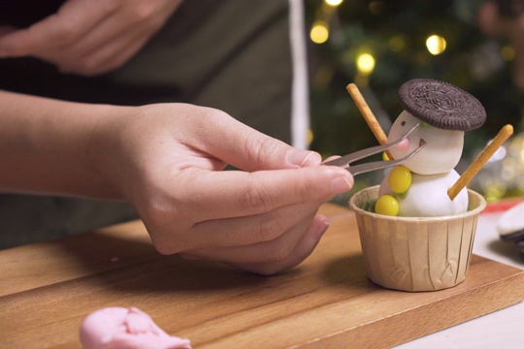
the snowman cupcake @ (421, 196) - width: 66 millimeters
the metal tweezers width (real): 12 millimeters
the oreo cookie hat @ (442, 105) length: 46 millimeters
